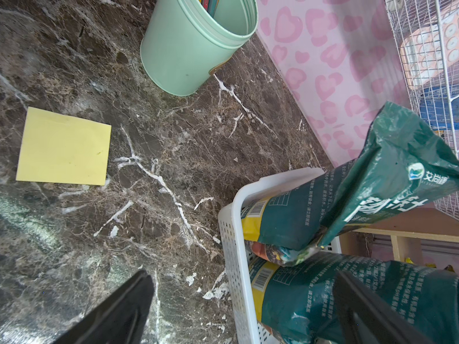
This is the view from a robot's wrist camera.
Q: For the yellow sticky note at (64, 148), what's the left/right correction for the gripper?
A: 21.4 cm to the left
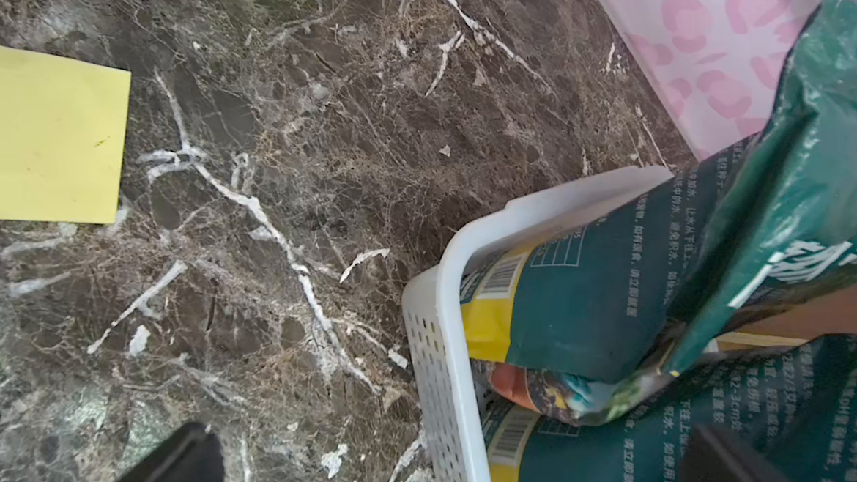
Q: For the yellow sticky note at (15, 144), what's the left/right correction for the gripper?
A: 20.6 cm to the left
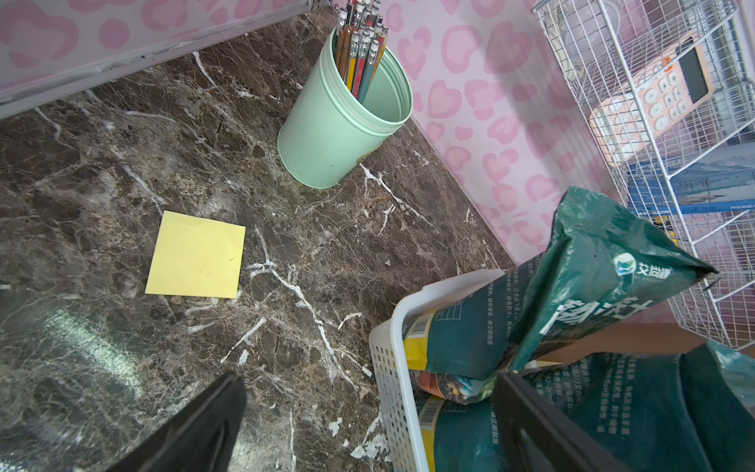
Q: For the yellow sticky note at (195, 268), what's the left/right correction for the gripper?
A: 17.8 cm to the left
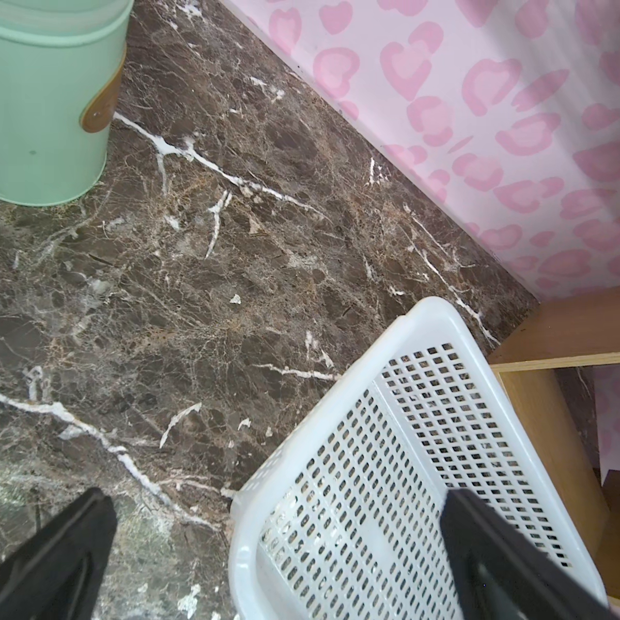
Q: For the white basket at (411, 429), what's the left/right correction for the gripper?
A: 14.3 cm to the right
